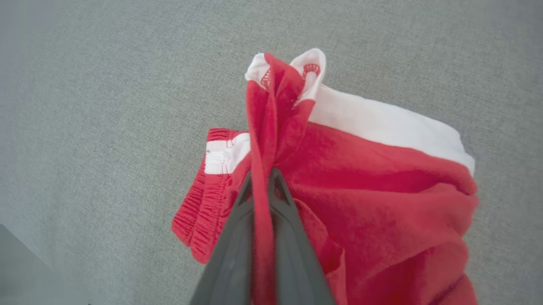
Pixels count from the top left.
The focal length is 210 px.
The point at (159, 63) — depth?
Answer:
It's 20.2 centimeters away.
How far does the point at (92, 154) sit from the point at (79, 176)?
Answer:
Close to 3.0 centimeters.
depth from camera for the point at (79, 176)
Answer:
I'd estimate 21.4 centimeters.
